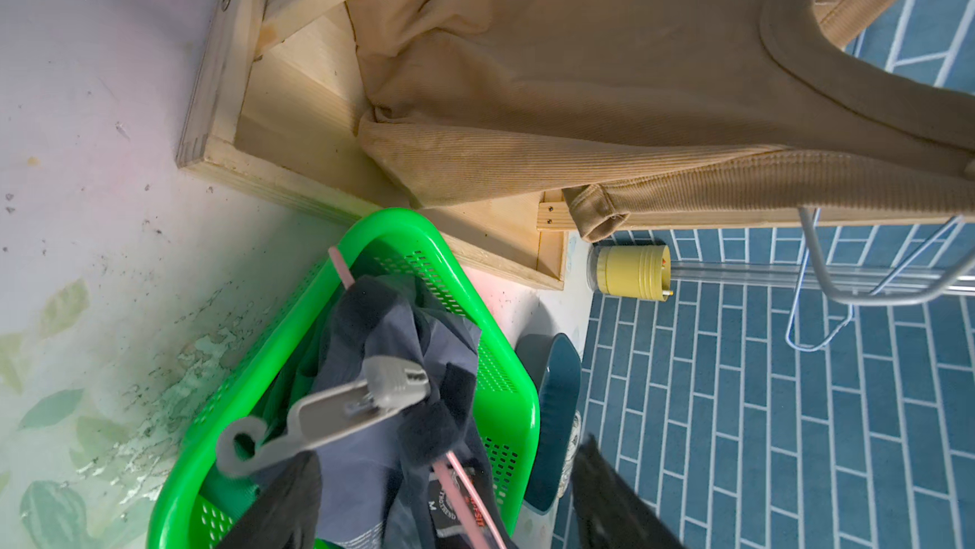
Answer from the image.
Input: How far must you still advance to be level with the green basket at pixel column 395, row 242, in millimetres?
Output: 219
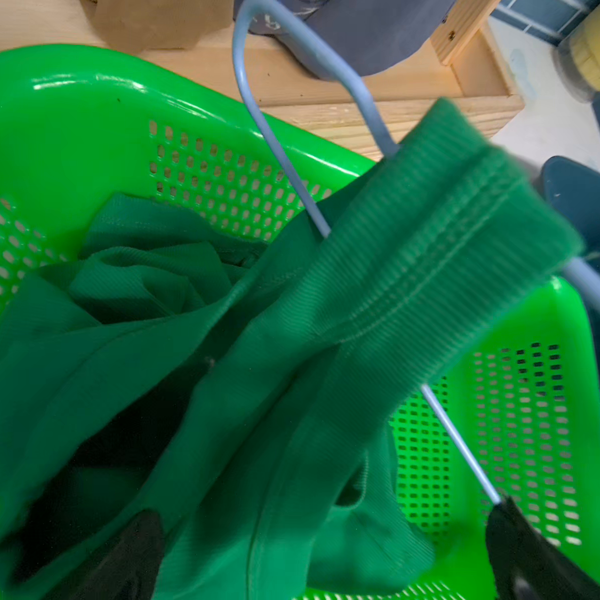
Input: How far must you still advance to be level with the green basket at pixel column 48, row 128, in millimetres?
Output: 103
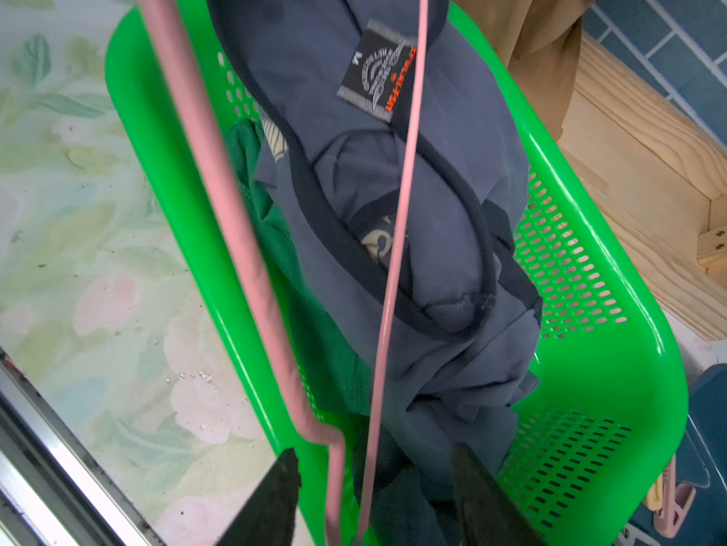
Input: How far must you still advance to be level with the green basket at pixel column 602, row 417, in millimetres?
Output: 99
